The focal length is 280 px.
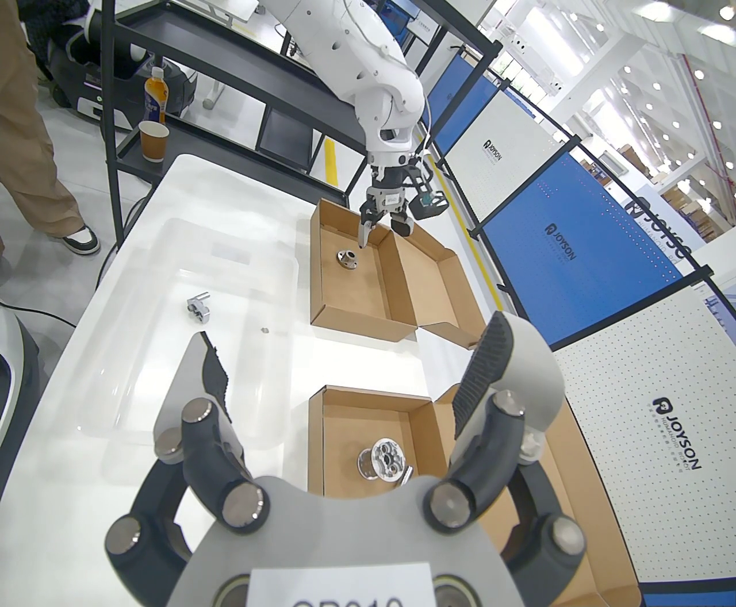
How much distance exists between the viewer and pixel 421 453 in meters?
0.450

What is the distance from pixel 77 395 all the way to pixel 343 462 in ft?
1.125

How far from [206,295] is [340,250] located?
314 mm

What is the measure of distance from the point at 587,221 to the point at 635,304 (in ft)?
2.330

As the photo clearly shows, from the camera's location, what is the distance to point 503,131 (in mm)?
2795

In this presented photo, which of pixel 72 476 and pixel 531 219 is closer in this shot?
pixel 72 476

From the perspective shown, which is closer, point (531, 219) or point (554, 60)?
point (531, 219)

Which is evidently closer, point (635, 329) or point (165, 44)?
point (165, 44)

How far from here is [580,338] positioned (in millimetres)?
1897

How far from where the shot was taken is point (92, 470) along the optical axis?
26.8 centimetres

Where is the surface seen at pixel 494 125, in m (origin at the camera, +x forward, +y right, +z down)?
(2.874, 1.435, -1.815)

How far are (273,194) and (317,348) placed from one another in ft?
1.258

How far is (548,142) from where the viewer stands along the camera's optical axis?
244.6 cm

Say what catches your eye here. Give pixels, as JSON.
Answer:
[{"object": "black rack", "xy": [190, 139]}]

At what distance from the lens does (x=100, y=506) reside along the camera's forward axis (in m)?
0.257

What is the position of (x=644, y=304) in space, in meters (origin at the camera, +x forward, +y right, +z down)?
(1.640, 1.799, 0.065)

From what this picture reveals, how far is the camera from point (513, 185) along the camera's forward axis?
2.615 meters

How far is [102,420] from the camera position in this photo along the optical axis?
0.295 m
